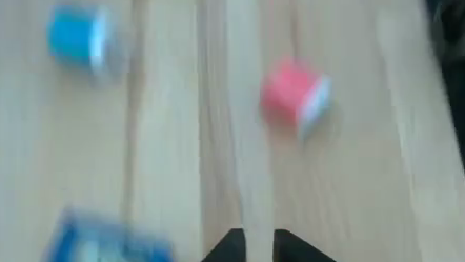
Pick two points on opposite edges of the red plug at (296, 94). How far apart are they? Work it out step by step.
True size: about 4.0 cm
Opposite edges: (282, 125), (309, 69)
Size in the image = sqrt((309 - 282)^2 + (125 - 69)^2) = 62 px
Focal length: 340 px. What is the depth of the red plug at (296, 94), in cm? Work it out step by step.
Depth = focal length * true size / size in the image = 340 * 4.0 / 62 = 21.9 cm
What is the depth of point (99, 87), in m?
0.226
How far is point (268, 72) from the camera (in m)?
0.242
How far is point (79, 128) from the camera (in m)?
0.216
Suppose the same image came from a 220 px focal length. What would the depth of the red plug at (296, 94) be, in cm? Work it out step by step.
Depth = focal length * true size / size in the image = 220 * 4.0 / 62 = 14.2 cm
